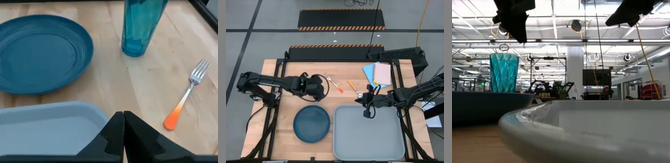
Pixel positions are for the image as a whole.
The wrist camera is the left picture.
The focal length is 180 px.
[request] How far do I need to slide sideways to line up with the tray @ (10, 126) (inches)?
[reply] Left by 6.7 in
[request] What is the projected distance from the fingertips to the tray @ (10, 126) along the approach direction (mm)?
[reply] 165 mm
